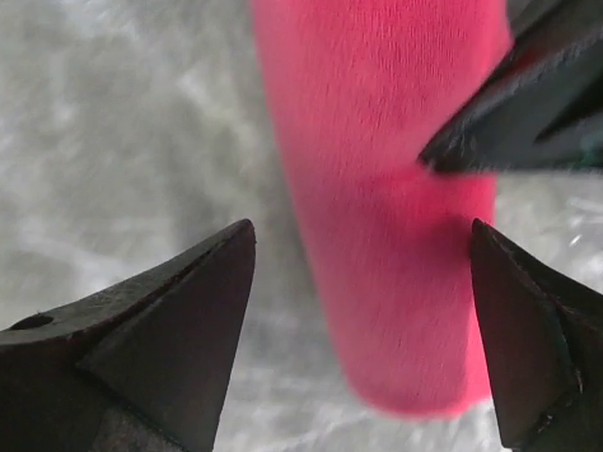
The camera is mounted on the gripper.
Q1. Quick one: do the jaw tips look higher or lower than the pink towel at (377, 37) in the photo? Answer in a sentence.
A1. The jaw tips are lower in the photo.

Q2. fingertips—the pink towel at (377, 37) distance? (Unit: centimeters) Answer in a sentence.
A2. The pink towel lies roughly 5.7 cm from the fingertips.

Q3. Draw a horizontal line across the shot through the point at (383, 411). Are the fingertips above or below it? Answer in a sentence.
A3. The fingertips appear above the point at (383, 411) in the shot.

